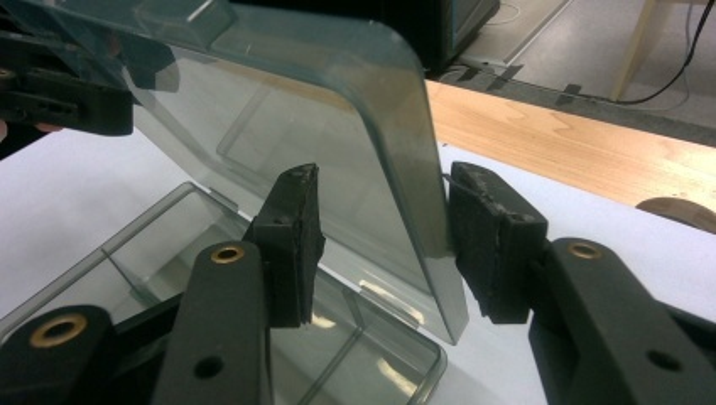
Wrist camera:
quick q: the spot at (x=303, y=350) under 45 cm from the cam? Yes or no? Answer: yes
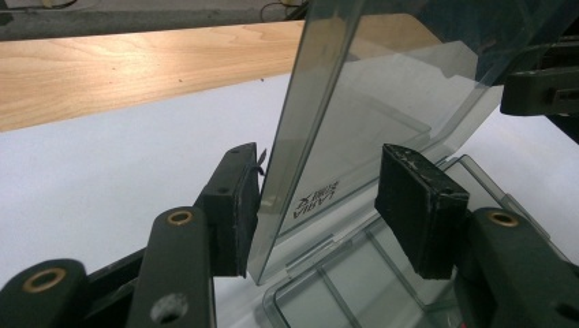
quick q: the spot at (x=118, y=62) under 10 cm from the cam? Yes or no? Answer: no
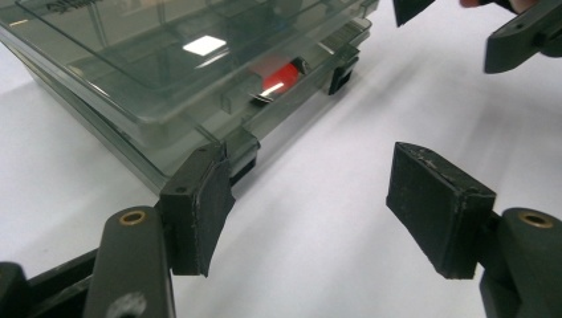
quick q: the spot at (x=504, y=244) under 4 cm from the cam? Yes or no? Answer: no
